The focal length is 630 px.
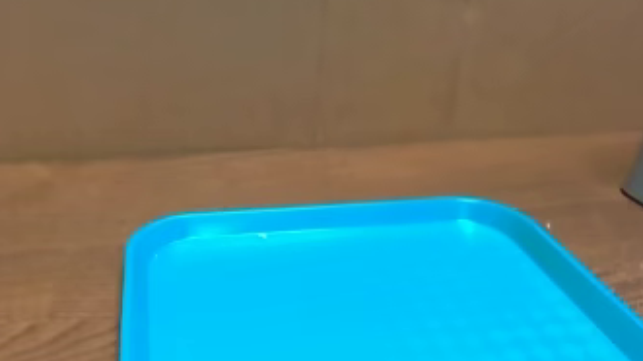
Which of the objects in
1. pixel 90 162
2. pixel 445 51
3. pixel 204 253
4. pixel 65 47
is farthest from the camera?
pixel 445 51

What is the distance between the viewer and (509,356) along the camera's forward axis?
0.376 m

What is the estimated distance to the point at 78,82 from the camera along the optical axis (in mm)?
559

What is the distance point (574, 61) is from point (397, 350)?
44.7 centimetres

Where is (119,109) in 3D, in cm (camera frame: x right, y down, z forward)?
(-19.1, -6.7, 58.1)

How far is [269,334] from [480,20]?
1.344ft

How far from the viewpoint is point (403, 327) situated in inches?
15.44

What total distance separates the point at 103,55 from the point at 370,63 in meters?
0.252

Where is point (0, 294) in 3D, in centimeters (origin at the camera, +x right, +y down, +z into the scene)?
(-21.1, 7.4, 38.7)

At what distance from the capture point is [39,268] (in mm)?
419

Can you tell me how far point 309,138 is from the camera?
649mm

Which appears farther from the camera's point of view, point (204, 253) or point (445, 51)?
point (445, 51)

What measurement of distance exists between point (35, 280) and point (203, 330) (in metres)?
0.130

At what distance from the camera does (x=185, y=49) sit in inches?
22.65

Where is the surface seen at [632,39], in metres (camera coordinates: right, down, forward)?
(0.316, -0.143, 0.704)

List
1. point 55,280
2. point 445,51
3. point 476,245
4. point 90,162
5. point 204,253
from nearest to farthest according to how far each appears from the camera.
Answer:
point 55,280 < point 204,253 < point 476,245 < point 90,162 < point 445,51

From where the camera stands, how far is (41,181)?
54.1cm

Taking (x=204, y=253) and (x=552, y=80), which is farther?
(x=552, y=80)

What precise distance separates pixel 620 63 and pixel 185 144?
0.462 metres

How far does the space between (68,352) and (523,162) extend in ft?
1.544

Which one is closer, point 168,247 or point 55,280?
point 55,280

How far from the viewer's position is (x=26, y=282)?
40.3cm

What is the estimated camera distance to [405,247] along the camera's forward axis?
1.566 ft
